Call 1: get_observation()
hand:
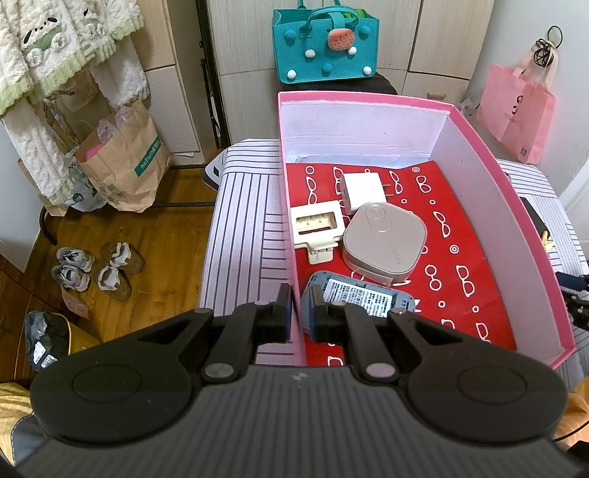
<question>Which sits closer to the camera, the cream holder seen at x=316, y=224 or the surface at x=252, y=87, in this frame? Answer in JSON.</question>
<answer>{"value": "cream holder seen at x=316, y=224"}</answer>
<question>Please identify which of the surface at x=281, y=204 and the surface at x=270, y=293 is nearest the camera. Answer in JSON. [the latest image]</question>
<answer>{"value": "surface at x=270, y=293"}</answer>
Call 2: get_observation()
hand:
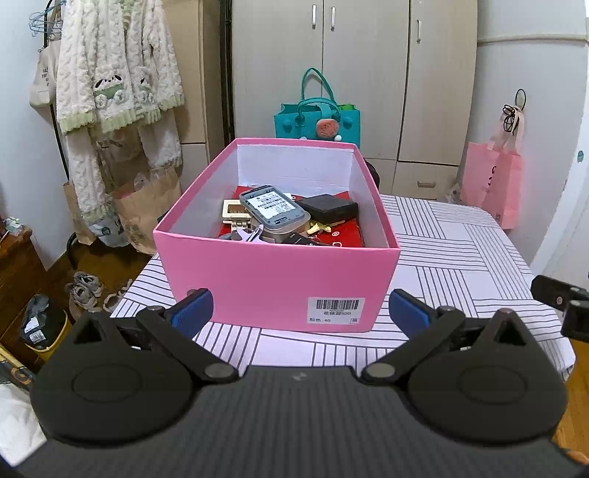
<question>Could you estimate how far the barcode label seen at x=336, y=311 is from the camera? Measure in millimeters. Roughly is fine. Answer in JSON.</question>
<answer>{"value_mm": 243}</answer>
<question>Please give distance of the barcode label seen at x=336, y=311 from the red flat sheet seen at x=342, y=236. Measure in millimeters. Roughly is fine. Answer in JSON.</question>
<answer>{"value_mm": 136}</answer>
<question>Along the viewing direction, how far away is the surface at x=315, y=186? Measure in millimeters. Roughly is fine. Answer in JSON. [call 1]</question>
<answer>{"value_mm": 305}</answer>
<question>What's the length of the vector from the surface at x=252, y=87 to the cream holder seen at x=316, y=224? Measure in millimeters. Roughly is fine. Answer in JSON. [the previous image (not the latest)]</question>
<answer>{"value_mm": 810}</answer>
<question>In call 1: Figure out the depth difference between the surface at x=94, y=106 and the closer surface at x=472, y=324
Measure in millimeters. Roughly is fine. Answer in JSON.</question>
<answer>{"value_mm": 622}</answer>
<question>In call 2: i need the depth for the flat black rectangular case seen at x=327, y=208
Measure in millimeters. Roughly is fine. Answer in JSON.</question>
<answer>{"value_mm": 366}</answer>
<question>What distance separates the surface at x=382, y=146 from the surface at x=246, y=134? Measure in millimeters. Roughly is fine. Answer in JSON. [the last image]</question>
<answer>{"value_mm": 589}</answer>
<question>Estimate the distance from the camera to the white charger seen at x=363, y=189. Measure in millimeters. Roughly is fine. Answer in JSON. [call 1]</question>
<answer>{"value_mm": 283}</answer>
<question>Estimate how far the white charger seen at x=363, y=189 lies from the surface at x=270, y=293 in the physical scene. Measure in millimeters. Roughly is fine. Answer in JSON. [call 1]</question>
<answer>{"value_mm": 143}</answer>
